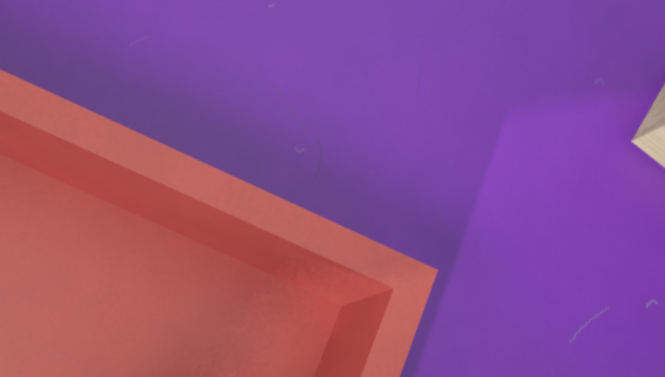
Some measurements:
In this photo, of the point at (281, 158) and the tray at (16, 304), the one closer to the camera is the tray at (16, 304).
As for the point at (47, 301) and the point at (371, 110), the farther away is the point at (371, 110).
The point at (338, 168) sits 18.7 centimeters from the camera.
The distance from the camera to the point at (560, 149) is 20.4 centimeters.
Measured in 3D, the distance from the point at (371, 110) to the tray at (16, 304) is 9.8 centimeters.
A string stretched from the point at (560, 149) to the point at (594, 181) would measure 1.3 centimeters.
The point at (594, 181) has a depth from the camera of 20.4 centimeters.
